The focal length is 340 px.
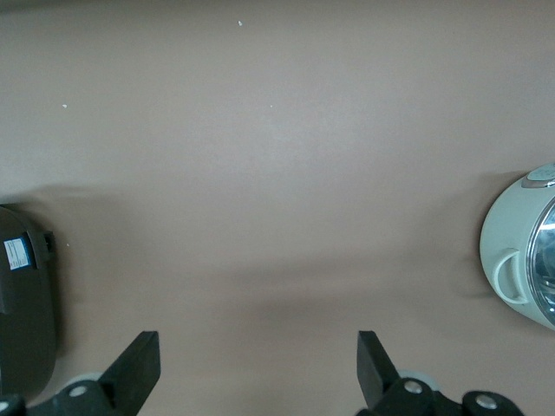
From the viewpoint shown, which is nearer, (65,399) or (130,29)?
(65,399)

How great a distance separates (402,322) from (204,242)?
37.2 centimetres

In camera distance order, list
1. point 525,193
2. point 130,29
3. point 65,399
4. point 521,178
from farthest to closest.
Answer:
point 130,29, point 521,178, point 525,193, point 65,399

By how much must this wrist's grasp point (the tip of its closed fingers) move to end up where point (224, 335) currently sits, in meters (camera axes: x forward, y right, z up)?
(0.434, -0.090, -0.159)

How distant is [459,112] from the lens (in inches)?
21.53

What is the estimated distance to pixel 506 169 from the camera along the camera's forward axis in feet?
1.801

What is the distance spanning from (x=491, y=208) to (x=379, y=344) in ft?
1.635

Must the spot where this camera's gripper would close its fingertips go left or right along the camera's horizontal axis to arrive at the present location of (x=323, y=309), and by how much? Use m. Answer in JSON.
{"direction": "right", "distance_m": 0.085}

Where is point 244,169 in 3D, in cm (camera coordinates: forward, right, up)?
(57.4, -6.0, 7.2)

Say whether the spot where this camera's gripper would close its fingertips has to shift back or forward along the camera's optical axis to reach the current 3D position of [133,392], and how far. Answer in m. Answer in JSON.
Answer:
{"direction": "back", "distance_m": 0.040}

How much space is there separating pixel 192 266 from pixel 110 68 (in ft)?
1.220

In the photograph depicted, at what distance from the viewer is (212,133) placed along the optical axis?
57.3cm

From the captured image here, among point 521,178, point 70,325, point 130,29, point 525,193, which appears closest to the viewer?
point 525,193

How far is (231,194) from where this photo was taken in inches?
22.79

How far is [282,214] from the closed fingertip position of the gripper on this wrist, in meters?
0.416

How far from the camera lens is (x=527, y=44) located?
0.532m

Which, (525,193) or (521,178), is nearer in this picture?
(525,193)

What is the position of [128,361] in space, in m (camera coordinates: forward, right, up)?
(0.122, -0.055, -0.055)

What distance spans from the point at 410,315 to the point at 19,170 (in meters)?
0.738

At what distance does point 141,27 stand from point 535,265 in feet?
2.287

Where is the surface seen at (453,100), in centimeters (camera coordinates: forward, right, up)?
(54.6, 28.3, 18.3)

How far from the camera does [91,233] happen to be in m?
0.599

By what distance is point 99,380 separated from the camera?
0.379 ft

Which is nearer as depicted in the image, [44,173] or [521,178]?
[521,178]

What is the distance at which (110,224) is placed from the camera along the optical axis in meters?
0.596

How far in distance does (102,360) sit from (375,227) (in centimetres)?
55.1

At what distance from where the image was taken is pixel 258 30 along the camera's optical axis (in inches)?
21.87
